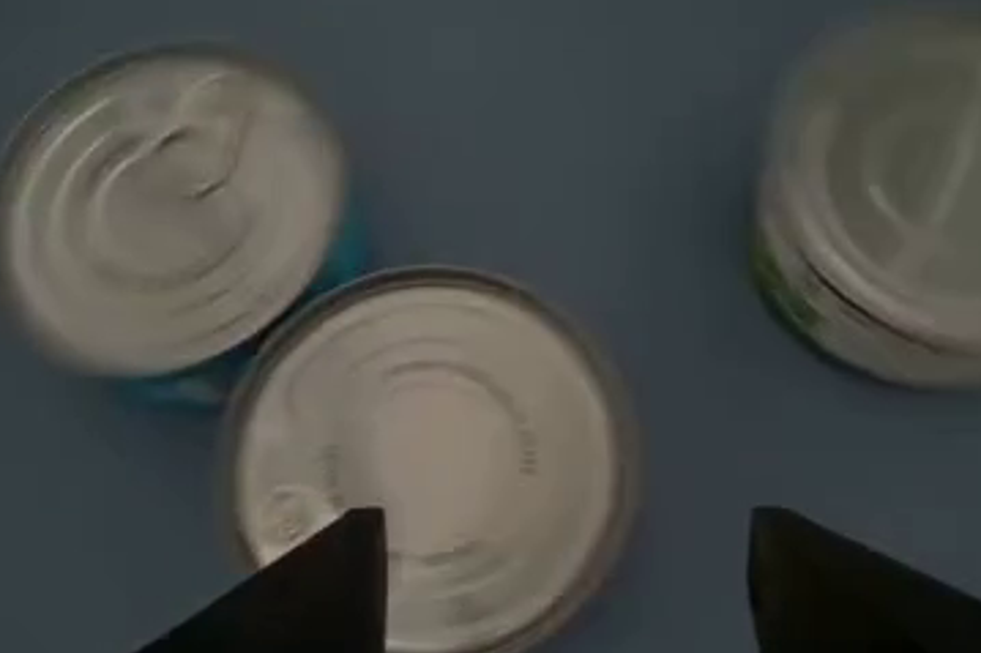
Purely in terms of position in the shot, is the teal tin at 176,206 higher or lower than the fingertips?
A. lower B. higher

B

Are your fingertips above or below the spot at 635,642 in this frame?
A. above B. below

A

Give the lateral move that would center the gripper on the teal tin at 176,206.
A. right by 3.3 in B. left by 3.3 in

B

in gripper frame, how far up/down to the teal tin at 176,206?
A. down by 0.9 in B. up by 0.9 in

B

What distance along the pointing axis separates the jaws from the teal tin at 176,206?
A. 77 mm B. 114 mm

B

